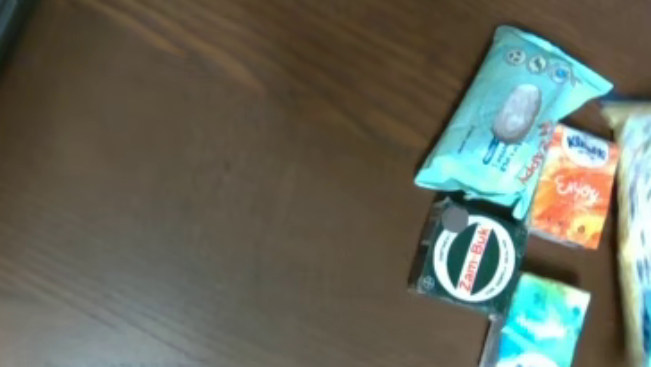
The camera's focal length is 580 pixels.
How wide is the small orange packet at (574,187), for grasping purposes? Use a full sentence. The width across the small orange packet at (574,187) works out to 2 in.
